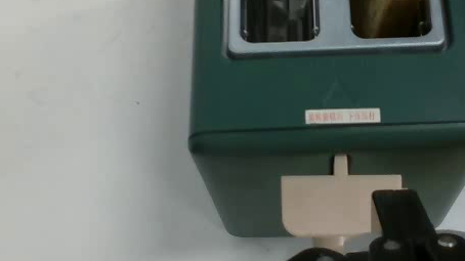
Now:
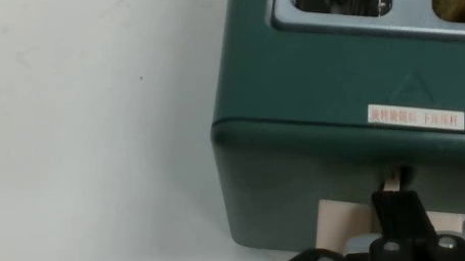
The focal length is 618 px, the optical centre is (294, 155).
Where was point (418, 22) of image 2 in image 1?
[341, 41]
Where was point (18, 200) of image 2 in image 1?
[44, 218]
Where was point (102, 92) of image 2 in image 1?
[106, 119]
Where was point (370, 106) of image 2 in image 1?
[307, 112]
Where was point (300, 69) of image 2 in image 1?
[252, 88]
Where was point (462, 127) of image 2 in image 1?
[378, 120]
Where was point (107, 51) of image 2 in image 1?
[106, 83]
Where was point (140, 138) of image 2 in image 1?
[142, 155]
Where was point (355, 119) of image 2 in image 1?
[296, 122]
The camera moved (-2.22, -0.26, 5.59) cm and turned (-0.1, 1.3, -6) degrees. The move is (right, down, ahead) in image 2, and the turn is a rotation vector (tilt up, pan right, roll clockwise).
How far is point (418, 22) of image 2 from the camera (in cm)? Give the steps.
Match in image 1: (341, 41)
Lens distortion: small
Without the rotation = (341, 41) rotated by (0.1, -1.3, 6) degrees = (339, 45)
Disparity in x = 339 - 418 = -79 px
Pixels from centre = 339 - 294 = 45 px
Depth = (focal length · move right - pixels from centre · move ahead) / disparity = (618 · (-2.22) - 45 · 5.59) / (-79) = (-1371.96 - 251.55) / (-79) = -1623.51 / (-79) = 20.6 cm
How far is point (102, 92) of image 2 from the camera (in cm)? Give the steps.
Match in image 1: (106, 119)
Lens distortion: small
Without the rotation = (106, 119) rotated by (0.1, -1.3, 6) degrees = (95, 97)
Disparity in x = 95 - 102 = -7 px, too small to triangulate
Estimated depth ≈ 37.4 cm
